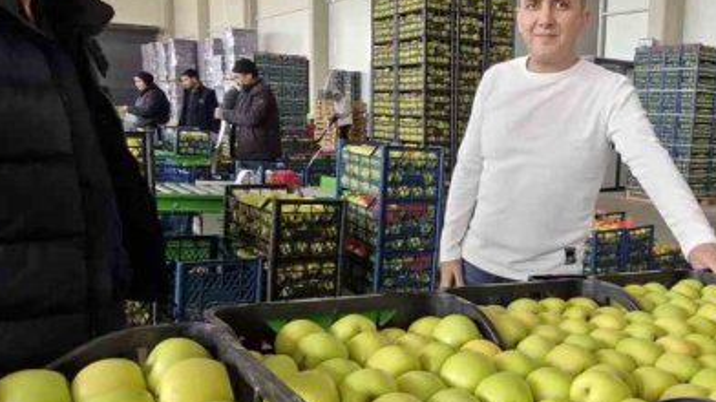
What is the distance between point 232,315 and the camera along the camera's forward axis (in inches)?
51.1

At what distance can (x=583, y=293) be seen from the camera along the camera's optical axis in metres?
1.71

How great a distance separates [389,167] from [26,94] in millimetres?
3490

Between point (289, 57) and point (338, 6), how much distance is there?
3947 millimetres

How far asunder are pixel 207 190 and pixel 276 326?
410cm

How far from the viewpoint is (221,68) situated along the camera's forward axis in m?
19.0

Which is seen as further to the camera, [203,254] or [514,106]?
[203,254]

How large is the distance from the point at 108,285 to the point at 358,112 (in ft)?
42.2

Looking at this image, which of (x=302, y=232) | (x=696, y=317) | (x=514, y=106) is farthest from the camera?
(x=302, y=232)

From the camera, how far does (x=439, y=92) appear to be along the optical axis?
30.3 ft

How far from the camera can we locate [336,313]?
1.46 metres

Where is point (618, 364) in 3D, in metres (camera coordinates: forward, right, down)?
(1.18, 0.46, 0.29)

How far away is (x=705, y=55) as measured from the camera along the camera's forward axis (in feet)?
28.8

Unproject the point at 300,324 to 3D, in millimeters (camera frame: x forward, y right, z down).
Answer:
(1300, -89, 219)

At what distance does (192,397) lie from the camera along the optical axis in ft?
3.02

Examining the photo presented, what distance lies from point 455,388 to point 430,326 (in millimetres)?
274

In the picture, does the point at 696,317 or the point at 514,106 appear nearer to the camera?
the point at 696,317

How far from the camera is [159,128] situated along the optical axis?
9107mm

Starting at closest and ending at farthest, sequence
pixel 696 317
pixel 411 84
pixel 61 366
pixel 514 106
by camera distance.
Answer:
pixel 61 366
pixel 696 317
pixel 514 106
pixel 411 84

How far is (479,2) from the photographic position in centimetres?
933

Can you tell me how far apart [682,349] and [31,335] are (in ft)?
4.18

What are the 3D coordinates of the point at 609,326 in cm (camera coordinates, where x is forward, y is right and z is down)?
(140, 53, 26)

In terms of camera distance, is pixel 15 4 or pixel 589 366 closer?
pixel 589 366
